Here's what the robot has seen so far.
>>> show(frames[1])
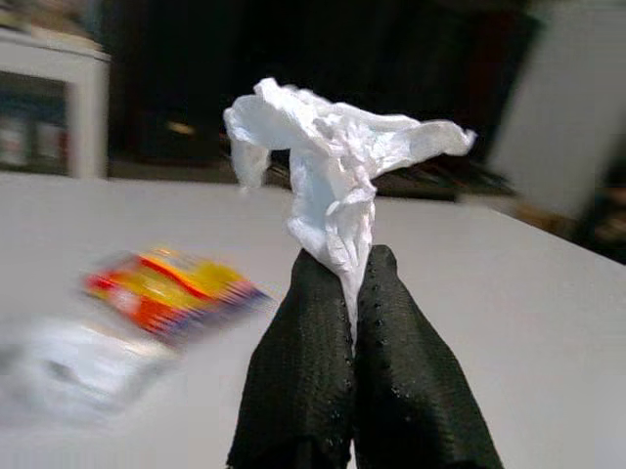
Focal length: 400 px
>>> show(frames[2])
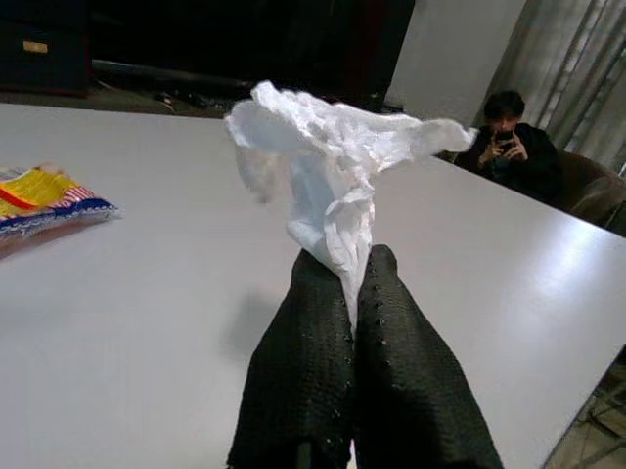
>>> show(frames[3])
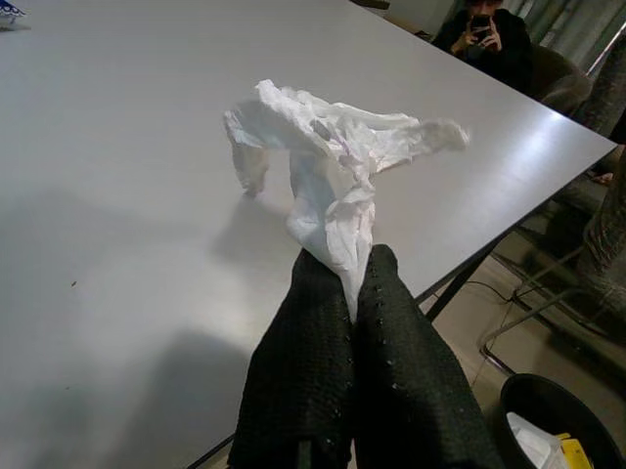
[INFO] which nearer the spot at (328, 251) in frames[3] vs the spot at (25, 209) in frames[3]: the spot at (328, 251) in frames[3]
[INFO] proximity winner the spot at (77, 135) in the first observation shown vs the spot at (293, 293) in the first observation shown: the spot at (293, 293) in the first observation shown
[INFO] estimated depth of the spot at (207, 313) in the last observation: 13.0 cm
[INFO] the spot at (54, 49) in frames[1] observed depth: 81.2 cm
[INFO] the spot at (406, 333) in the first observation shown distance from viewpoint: 6.3 cm
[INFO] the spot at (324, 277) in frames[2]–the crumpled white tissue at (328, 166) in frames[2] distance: 3.1 cm
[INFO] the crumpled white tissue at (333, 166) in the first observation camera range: 9.1 cm
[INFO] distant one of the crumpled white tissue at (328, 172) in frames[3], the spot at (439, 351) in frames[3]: the crumpled white tissue at (328, 172) in frames[3]
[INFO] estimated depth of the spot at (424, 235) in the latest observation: 21.6 cm
